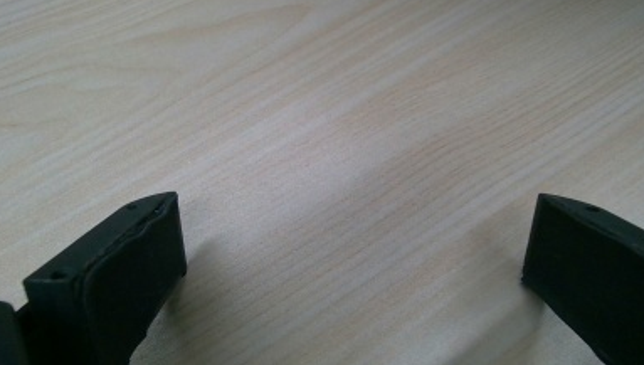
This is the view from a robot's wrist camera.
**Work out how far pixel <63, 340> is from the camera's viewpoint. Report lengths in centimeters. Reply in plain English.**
The camera is separated from pixel <63, 340> by 6 cm.

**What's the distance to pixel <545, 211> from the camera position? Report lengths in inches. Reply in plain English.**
The range from the camera to pixel <545, 211> is 3 in.

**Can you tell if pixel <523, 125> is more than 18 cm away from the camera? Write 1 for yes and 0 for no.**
0

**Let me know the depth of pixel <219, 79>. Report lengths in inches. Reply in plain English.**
The camera is separated from pixel <219, 79> by 5 in.

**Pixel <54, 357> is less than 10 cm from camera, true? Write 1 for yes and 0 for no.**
1

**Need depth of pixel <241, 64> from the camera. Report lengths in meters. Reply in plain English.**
Pixel <241, 64> appears at a camera distance of 0.13 m.

